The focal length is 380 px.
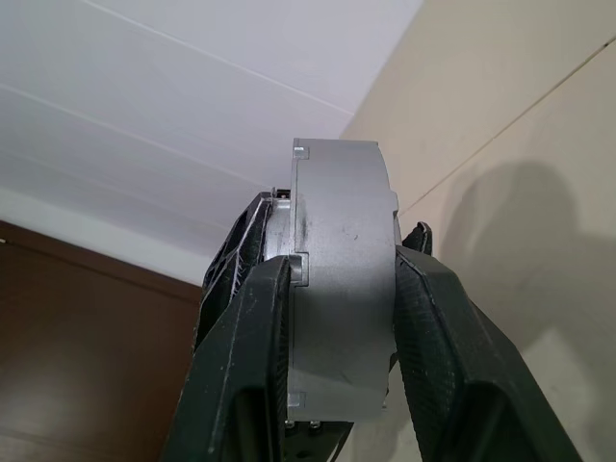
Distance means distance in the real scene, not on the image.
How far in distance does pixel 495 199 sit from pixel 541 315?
7.8 centimetres

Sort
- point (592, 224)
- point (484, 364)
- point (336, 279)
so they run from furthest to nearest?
point (592, 224), point (336, 279), point (484, 364)

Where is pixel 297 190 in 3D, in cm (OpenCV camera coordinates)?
(-0.1, -1.1, 10.1)

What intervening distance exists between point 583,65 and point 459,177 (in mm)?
90

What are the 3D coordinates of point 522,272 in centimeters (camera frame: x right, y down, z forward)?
(9.6, 1.9, 16.5)

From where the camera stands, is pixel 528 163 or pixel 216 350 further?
pixel 528 163

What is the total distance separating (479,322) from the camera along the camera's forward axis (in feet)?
0.216

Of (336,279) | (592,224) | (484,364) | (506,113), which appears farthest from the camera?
(506,113)

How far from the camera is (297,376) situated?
0.310ft

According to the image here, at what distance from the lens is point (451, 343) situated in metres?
0.062

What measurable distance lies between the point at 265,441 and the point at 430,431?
0.030 metres

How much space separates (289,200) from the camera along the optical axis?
115 mm

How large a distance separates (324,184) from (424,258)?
3.3 centimetres

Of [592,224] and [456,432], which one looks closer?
[456,432]

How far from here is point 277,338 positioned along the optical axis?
0.216ft

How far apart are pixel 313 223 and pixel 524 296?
115 millimetres

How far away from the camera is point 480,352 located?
6.2 centimetres

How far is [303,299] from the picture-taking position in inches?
3.49

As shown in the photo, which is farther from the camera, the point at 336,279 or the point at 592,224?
the point at 592,224

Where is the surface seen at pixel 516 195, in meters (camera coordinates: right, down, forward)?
(0.107, -0.018, 0.190)

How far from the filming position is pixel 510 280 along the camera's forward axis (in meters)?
0.170

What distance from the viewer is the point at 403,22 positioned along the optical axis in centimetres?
54.3

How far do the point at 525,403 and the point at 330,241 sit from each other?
5.0cm
